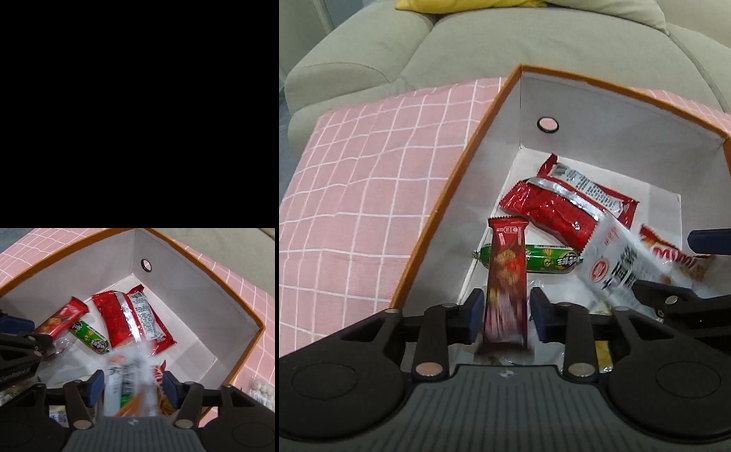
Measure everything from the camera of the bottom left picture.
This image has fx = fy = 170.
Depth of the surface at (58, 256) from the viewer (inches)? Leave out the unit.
6.5
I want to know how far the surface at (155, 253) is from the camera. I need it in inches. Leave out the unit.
8.5
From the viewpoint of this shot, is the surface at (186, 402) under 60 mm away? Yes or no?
no
